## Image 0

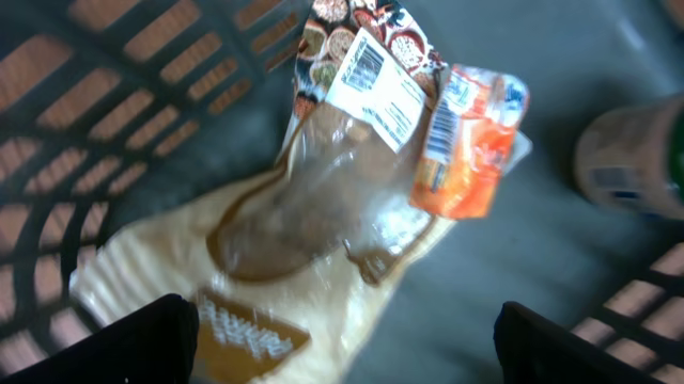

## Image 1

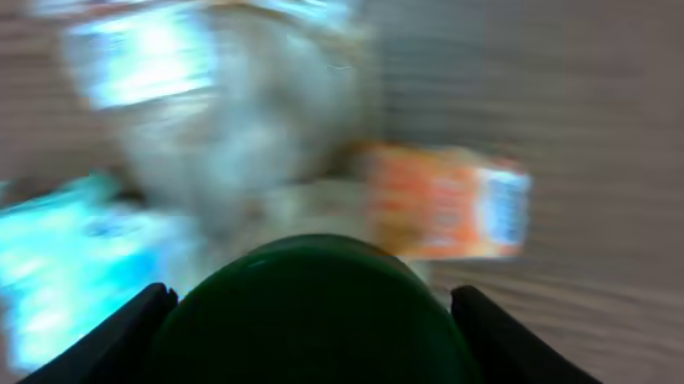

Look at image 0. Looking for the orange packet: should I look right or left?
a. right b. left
a
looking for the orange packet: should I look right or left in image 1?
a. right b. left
a
